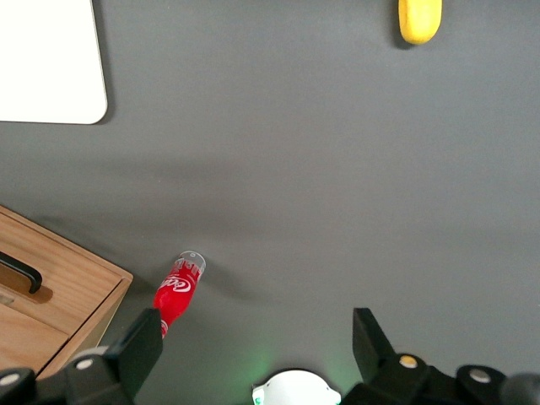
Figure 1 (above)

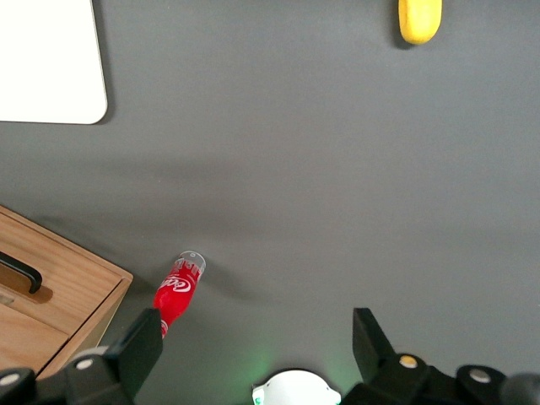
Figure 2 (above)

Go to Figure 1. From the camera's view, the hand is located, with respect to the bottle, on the right.
